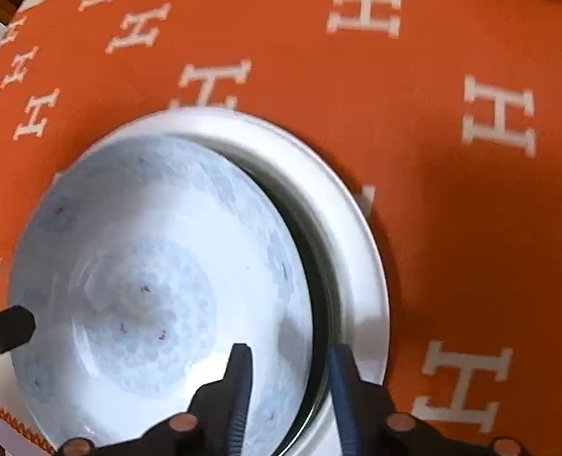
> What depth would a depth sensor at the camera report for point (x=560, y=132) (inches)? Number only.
6.2
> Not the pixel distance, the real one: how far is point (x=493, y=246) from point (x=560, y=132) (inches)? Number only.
3.5
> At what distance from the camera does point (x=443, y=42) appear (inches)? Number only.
7.2
